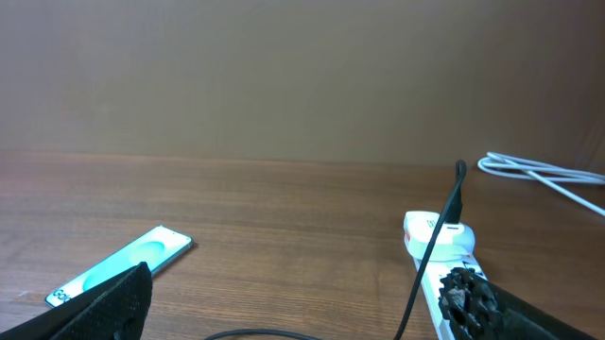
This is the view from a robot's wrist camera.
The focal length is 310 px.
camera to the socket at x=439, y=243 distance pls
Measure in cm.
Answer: around 32.2 cm
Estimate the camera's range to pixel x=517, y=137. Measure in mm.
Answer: around 573 mm
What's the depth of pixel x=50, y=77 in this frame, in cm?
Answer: around 60.3 cm
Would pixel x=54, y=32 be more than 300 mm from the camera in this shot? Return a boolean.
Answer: true
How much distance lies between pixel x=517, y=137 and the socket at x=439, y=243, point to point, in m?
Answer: around 0.390 m
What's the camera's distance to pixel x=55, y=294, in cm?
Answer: around 30.9 cm
